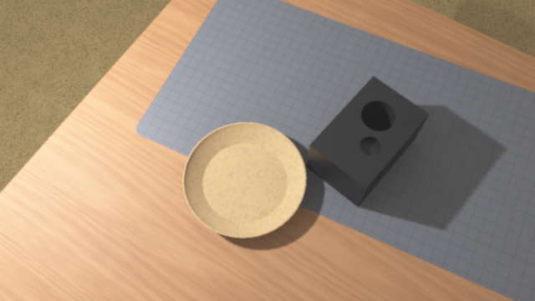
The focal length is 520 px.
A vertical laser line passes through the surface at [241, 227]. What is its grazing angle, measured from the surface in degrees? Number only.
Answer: 59
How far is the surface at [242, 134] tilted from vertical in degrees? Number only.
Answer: 57
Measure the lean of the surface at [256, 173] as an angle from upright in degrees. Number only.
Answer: 90
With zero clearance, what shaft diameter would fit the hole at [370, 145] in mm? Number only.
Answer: 28
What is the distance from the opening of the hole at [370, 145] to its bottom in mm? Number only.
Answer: 10
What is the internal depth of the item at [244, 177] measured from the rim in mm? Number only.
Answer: 17
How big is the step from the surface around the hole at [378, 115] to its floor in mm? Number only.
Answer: 56
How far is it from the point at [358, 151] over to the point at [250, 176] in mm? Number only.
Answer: 162
